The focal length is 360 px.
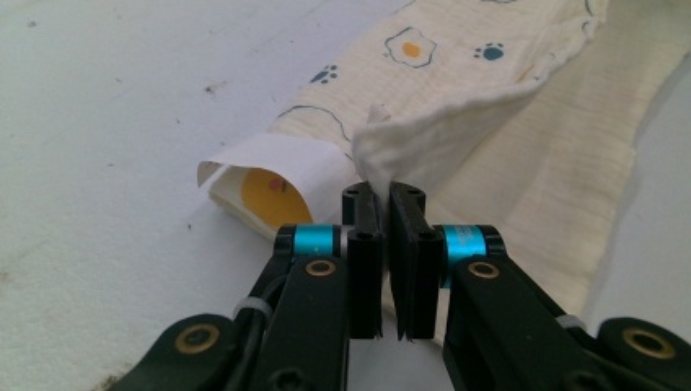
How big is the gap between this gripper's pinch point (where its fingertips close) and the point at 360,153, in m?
0.022

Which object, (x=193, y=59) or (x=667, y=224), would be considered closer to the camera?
(x=667, y=224)

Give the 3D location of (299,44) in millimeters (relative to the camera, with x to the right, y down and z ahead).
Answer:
(-30, -95, 223)

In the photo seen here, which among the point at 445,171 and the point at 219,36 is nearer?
the point at 445,171

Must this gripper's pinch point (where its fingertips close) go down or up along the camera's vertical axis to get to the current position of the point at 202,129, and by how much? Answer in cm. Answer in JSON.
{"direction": "up", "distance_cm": 4.2}

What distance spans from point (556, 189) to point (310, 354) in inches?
5.97

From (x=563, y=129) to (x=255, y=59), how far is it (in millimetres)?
177

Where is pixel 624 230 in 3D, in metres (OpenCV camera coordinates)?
(0.119, 0.015, 0.149)

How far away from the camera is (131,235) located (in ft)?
0.496

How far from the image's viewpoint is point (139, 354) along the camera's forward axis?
12.5 centimetres

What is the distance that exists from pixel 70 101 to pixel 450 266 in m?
0.226

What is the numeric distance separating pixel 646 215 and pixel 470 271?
5.32 inches

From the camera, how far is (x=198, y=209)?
158 mm

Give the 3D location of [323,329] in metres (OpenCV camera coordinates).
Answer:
(-0.003, 0.021, 0.055)

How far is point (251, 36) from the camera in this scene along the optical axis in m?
0.228

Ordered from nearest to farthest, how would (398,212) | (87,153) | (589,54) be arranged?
(398,212), (87,153), (589,54)

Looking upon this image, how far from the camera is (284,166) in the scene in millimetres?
108

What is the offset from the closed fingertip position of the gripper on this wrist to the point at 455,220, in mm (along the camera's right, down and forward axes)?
(36, 3, 34)

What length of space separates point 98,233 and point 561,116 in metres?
0.231

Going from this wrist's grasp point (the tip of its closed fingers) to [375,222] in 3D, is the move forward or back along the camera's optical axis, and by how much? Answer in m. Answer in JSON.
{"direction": "back", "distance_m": 0.028}

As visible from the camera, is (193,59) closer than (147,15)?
Yes

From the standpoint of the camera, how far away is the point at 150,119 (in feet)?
0.620

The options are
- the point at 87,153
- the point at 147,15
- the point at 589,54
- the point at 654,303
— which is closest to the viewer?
the point at 654,303

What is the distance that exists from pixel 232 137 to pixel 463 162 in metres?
0.116

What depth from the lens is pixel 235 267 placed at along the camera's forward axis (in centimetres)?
14.3

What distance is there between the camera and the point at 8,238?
0.152m

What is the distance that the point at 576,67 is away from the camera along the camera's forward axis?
0.676ft
